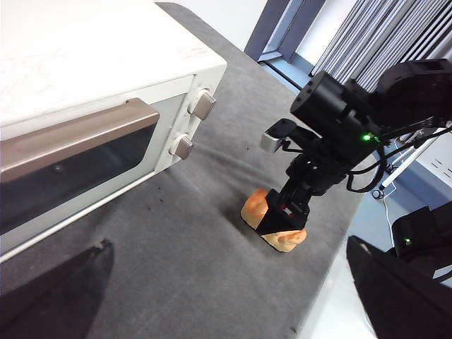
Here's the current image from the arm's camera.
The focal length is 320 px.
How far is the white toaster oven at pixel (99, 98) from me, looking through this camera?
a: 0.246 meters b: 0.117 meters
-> a
